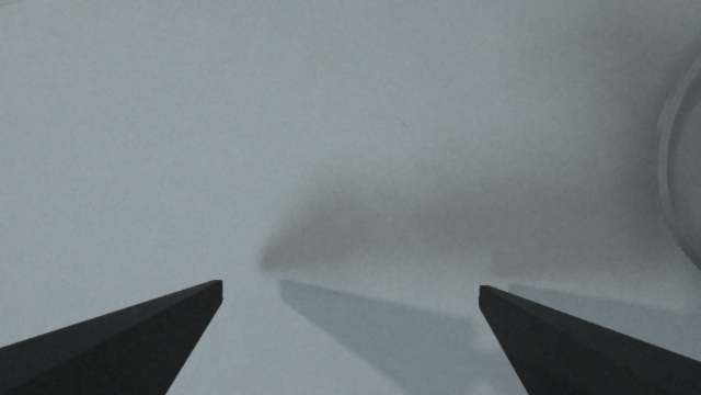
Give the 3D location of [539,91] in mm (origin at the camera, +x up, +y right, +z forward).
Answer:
(42, 76, 148)

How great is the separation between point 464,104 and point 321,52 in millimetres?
61

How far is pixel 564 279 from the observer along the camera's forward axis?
0.158 meters

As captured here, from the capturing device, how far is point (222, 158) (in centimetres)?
15.3

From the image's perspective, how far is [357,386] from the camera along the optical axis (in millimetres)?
167

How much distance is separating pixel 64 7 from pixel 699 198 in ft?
0.869

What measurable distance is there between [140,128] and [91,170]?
0.028 m

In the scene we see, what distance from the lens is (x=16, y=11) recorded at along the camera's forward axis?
146mm

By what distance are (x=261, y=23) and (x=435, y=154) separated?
87 mm

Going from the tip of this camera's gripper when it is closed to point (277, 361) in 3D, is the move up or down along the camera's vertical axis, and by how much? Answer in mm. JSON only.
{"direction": "down", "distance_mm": 38}

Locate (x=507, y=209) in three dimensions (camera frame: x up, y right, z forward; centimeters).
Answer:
(-0.5, 6.6, 15.4)

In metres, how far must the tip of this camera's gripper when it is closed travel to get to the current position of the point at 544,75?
0.115

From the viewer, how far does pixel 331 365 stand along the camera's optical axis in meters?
0.166

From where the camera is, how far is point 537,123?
0.490 feet

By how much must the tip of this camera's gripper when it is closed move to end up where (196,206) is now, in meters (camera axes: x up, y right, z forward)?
(0.032, -0.065, 0.018)

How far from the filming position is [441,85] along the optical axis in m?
0.148

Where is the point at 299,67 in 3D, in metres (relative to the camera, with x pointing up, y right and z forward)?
(0.052, -0.020, 0.147)

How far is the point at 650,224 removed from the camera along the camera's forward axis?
0.155 meters

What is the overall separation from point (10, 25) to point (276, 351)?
17.2 cm

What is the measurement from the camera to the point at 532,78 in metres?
0.147

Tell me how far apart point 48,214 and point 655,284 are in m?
0.262

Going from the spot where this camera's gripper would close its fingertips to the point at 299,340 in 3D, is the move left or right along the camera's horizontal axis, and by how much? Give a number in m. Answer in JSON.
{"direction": "left", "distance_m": 0.023}
